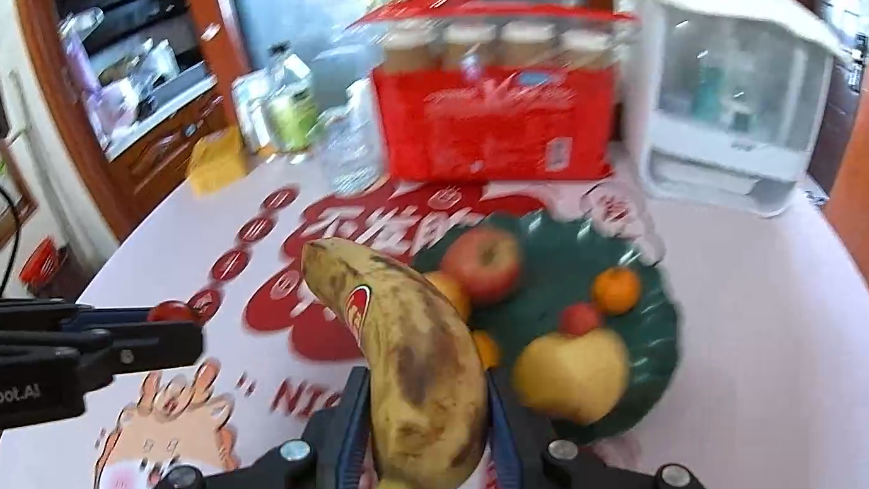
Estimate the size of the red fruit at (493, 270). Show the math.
Real size: about 6.0 cm
Opposite edges: (461, 236), (513, 291)
Size in pixels = sqrt((513 - 461)^2 + (291 - 236)^2) = 76 px
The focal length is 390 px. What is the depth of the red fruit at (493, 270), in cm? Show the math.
Depth = focal length * real size / size in pixels = 390 * 6.0 / 76 = 30.8 cm
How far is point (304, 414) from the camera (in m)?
0.28
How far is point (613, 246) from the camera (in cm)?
33.4
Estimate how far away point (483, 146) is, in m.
0.43
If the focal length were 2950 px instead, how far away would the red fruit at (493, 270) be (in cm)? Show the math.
Depth = focal length * real size / size in pixels = 2950 * 6.0 / 76 = 232.9 cm
